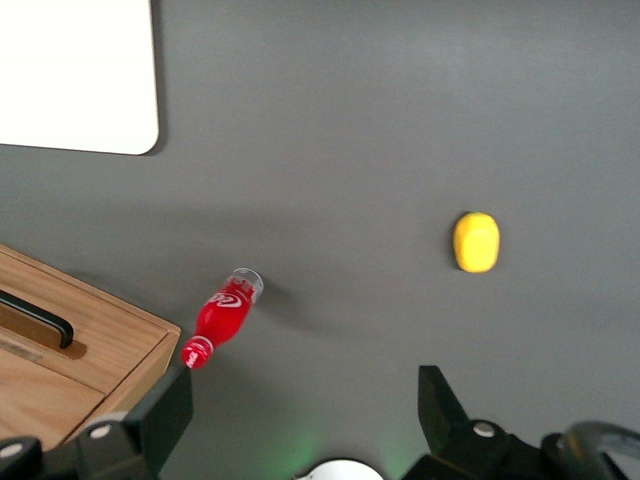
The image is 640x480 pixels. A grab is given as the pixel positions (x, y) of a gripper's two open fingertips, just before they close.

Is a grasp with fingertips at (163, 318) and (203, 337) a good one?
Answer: No

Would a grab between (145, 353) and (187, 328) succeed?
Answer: No

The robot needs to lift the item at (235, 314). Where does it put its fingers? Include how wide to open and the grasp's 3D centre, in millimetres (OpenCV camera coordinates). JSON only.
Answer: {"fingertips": [[184, 328], [225, 347]], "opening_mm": 50, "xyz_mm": [-132, 108, 427]}

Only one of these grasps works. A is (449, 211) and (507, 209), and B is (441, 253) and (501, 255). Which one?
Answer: B

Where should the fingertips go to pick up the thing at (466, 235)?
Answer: [[446, 238], [500, 239]]

